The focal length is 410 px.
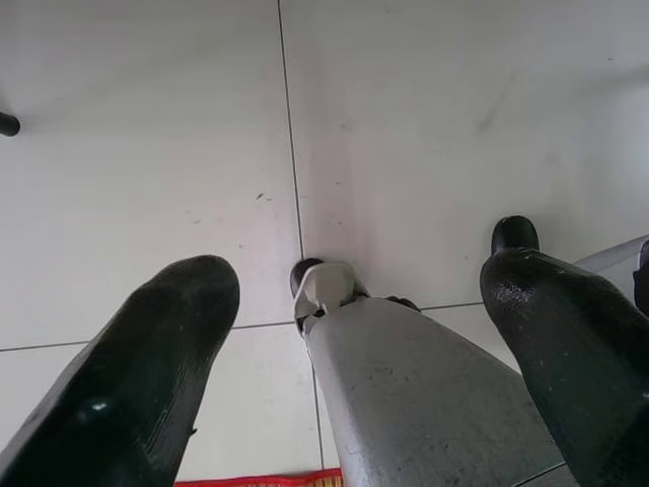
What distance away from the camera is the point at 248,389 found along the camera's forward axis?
24.26 inches

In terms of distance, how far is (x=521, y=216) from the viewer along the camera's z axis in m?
0.608

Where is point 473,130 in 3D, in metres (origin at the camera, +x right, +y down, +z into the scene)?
(0.207, -0.159, 0.601)

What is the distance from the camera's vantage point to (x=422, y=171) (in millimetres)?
601

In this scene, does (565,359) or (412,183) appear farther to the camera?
(412,183)

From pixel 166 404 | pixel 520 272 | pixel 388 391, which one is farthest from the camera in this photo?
pixel 388 391

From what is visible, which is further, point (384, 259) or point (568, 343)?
point (384, 259)

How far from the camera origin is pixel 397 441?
11.1cm

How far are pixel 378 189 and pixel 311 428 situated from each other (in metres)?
0.370

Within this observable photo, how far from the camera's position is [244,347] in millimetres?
618

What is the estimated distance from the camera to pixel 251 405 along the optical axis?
61.6 centimetres

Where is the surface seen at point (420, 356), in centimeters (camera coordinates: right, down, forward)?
(3.2, 4.2, 14.8)

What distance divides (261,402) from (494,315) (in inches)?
22.89

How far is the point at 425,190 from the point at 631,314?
0.551m

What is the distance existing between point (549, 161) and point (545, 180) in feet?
0.090

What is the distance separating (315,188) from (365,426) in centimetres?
49.7

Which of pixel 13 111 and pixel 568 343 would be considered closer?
pixel 568 343

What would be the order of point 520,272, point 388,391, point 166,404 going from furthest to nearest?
1. point 388,391
2. point 520,272
3. point 166,404

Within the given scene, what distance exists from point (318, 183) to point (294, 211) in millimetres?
54

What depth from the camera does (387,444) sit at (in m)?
0.111

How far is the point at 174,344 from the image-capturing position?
0.069 meters

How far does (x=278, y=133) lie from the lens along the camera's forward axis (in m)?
0.593

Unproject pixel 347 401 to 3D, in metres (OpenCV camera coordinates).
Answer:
(0.005, 0.053, 0.135)
